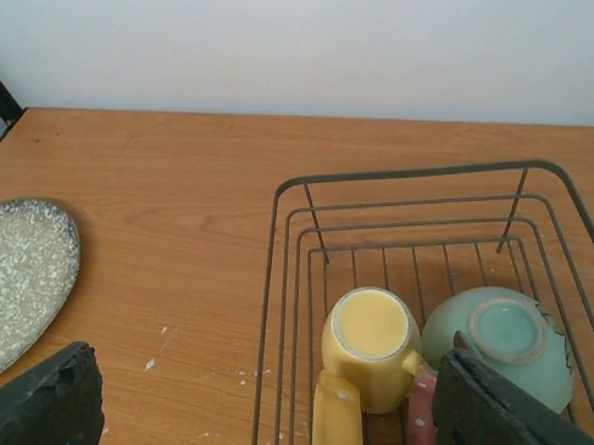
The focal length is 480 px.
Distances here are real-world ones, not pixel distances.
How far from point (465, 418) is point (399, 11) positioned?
52.6 cm

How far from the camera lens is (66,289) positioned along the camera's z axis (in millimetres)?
532

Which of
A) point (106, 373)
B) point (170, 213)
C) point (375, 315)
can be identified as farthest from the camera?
point (170, 213)

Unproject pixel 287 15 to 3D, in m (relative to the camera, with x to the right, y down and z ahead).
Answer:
(-0.012, -0.249, 0.561)

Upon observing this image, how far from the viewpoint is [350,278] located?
511 millimetres

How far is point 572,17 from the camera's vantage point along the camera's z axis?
497mm

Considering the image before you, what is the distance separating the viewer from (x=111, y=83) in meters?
0.72

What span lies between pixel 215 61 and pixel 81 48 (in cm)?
21.4

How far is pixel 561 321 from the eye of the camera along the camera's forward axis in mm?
455

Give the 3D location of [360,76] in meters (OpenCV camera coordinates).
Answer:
(0.081, -0.187, 0.610)

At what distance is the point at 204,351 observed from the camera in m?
0.48

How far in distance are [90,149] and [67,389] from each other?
0.69 metres

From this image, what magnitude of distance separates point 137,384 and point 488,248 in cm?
38.4

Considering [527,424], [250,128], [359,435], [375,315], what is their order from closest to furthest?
[527,424]
[359,435]
[375,315]
[250,128]

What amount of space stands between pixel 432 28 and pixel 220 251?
13.76 inches

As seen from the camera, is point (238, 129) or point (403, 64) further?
point (238, 129)

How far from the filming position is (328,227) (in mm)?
517

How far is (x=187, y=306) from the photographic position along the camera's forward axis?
517 millimetres

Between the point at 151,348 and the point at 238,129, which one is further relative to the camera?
the point at 238,129

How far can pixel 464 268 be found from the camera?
498mm

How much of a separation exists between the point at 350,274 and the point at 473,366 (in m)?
0.43

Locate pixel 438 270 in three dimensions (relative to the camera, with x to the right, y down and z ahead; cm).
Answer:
(14.4, 4.8, 50.3)
